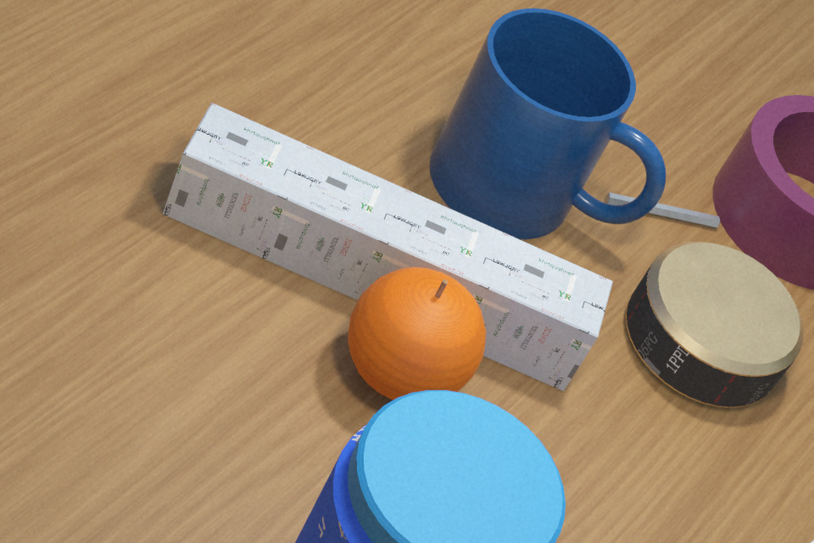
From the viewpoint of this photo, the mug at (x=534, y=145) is 0.89 m away.
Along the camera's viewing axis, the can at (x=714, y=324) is 0.89 m out.
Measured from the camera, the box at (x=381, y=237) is 0.84 m away.
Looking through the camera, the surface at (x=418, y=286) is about 0.81 m away.
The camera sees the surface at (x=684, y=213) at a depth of 0.98 m.
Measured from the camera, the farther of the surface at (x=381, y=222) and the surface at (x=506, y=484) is the surface at (x=381, y=222).
